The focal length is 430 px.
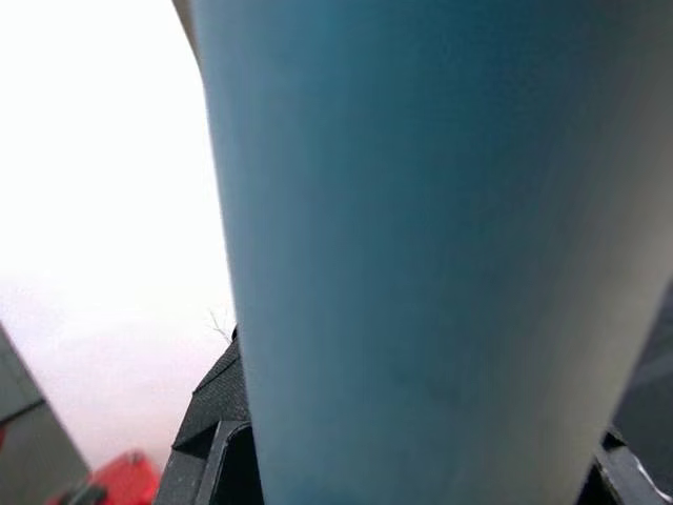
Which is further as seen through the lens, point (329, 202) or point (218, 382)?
point (218, 382)

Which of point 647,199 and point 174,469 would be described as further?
point 174,469

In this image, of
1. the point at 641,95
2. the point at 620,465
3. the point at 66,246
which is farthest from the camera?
the point at 66,246

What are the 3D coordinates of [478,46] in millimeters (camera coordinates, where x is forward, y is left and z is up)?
(36, -12, 17)

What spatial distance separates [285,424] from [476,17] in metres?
0.05

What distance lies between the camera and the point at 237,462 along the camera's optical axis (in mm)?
64

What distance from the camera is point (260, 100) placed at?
4.2 cm

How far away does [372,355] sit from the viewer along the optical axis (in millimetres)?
50

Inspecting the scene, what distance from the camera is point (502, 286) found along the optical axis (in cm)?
4.4

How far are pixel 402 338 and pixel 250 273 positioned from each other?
2.0 cm

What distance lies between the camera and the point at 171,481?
0.200 feet

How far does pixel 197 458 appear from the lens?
0.06 meters

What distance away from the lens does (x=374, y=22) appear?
1.40 inches

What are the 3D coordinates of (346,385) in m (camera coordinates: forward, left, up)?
(0.052, -0.001, -0.017)

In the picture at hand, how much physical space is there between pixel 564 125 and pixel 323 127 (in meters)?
0.02

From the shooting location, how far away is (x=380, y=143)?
40 millimetres

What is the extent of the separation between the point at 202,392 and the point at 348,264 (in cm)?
4.4

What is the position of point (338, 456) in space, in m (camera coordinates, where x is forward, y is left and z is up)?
(0.058, 0.000, -0.028)

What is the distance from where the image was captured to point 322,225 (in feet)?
0.15

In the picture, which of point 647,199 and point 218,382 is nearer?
point 647,199

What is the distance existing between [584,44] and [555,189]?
0.040 ft

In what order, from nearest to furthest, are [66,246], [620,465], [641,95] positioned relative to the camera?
[641,95] < [620,465] < [66,246]
